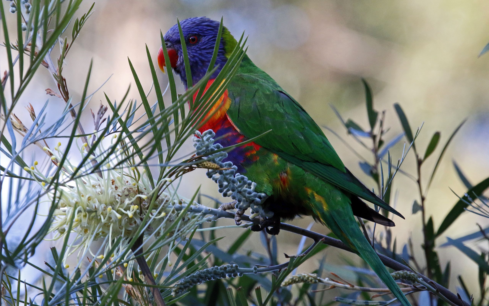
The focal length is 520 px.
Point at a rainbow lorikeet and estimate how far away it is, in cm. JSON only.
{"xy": [281, 148], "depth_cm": 36.8}
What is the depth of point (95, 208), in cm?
22.5
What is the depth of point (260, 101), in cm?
38.8
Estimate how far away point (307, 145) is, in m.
0.379
